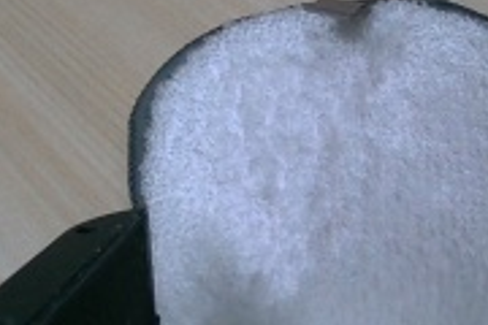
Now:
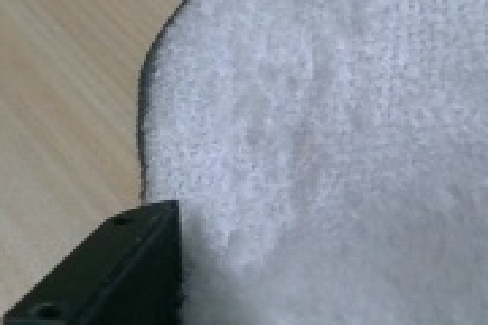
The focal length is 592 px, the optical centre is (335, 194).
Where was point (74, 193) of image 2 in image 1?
hidden
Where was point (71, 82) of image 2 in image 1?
[72, 144]
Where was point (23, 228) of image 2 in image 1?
hidden
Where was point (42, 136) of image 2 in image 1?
[46, 194]
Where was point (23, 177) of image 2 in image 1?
[30, 231]
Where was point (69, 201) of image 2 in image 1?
hidden
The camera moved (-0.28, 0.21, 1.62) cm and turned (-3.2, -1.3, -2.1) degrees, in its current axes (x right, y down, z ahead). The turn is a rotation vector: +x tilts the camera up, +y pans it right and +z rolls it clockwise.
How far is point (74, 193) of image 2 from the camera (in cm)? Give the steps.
Same point in image 1: hidden, so can't triangulate
Depth by eye ≈ 12.3 cm
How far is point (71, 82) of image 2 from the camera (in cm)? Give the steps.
Same point in image 1: (72, 144)
Lens distortion: small
With the camera's turn undone = (72, 144) rotated by (3.2, 1.3, 2.1) degrees = (89, 102)
Shift in y = 102 - 82 = 20 px
Pixels from centre = 102 - 194 = -92 px
Depth = (focal length · move down - pixels from centre · move ahead) / shift = (592 · 0.21 - (-92) · 1.62) / 20 = (124.32 - (-149.04)) / 20 = 273.36 / 20 = 13.7 cm
